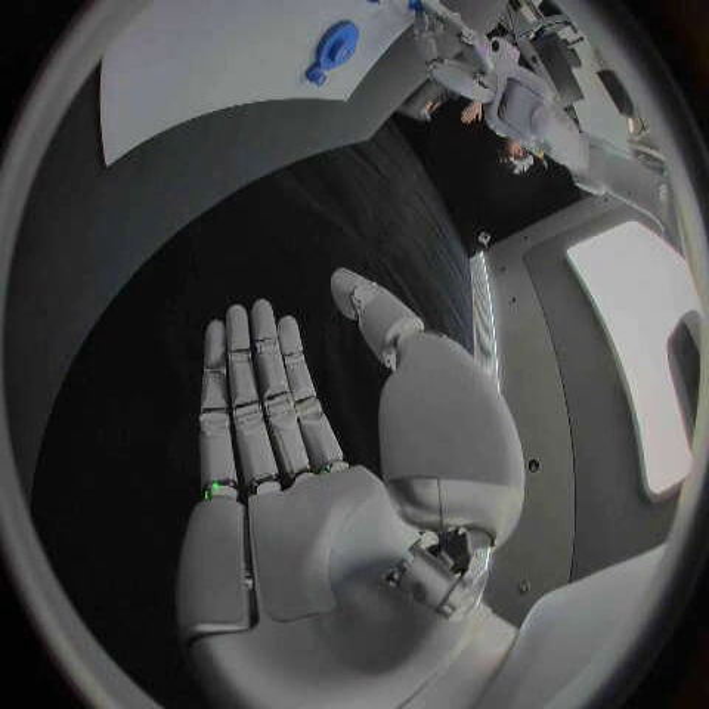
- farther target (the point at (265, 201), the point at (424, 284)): the point at (424, 284)
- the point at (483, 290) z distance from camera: 8 feet
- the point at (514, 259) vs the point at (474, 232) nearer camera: the point at (514, 259)
